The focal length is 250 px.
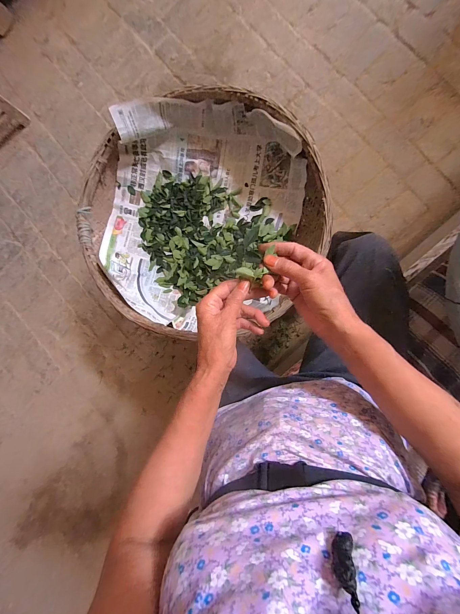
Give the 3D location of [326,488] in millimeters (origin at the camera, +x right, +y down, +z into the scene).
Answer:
(94, 177, 242)

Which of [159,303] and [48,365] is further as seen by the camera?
[48,365]

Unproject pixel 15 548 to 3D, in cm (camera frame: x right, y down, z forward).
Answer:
(-109.2, 123.0, 126.6)

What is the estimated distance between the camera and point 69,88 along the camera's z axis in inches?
46.83

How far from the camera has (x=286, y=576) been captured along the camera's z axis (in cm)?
18.4

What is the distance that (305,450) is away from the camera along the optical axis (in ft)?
0.966

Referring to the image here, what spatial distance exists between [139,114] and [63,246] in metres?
0.919

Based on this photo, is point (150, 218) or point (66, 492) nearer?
point (150, 218)

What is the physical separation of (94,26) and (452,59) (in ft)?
5.056

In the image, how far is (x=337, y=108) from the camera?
1043 millimetres

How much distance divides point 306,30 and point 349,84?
30.0cm

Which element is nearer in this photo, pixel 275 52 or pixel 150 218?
pixel 150 218

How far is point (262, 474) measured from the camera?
277 mm

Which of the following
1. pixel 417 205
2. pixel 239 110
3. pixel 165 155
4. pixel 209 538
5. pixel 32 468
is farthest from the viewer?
pixel 32 468

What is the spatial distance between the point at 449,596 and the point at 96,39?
1901mm

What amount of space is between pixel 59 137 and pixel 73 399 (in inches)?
50.86

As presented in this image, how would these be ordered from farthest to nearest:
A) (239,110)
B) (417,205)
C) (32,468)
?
(32,468) > (417,205) > (239,110)

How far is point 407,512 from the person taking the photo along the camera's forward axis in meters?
0.207

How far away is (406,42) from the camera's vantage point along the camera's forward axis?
3.262 feet

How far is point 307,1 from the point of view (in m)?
1.034

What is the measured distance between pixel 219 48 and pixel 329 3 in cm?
47.5

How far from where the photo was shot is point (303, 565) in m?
0.192

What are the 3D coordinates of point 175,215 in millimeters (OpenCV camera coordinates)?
(-157, -262, 709)
